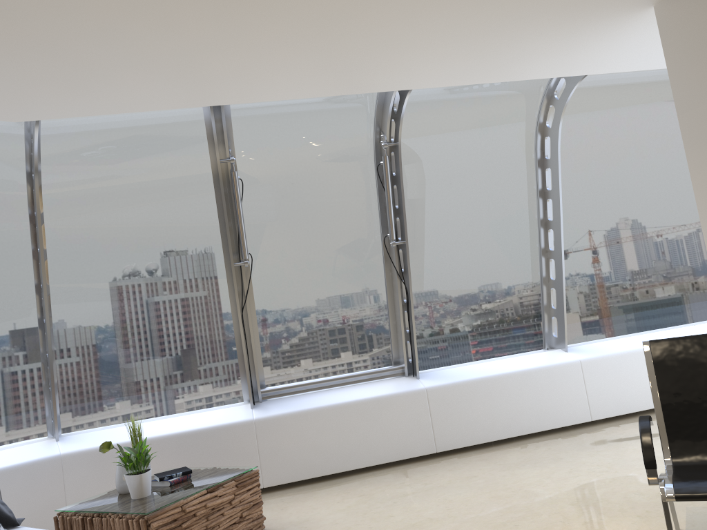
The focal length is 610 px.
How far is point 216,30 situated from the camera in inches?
126

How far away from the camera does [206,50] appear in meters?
3.39

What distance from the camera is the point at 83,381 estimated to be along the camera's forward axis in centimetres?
537

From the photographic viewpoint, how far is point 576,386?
18.9 feet

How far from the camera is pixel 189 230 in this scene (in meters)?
5.36

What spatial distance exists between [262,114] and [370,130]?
99cm

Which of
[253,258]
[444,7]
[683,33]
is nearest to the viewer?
[444,7]

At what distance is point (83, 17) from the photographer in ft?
9.48

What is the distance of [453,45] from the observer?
150 inches

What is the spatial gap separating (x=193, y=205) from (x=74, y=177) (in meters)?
0.98

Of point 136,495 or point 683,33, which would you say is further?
point 136,495

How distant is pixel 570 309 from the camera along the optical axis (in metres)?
6.30

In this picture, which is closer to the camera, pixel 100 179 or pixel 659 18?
pixel 659 18

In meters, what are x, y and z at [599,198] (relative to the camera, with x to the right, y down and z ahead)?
(2.48, -0.67, 6.17)

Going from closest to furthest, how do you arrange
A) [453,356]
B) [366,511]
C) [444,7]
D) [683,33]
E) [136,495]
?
[444,7] < [683,33] < [136,495] < [366,511] < [453,356]

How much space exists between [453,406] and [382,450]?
0.75 m

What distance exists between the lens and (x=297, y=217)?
18.2 feet

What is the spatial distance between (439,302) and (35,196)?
3.65 meters

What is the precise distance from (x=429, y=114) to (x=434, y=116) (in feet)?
0.19

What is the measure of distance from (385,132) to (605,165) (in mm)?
2392

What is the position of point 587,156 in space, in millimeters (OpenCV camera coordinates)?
(2317, -1071, 6071)

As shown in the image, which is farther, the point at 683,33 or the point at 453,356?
the point at 453,356

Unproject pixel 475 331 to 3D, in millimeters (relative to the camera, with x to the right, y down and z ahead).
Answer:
(1215, 665, 6107)
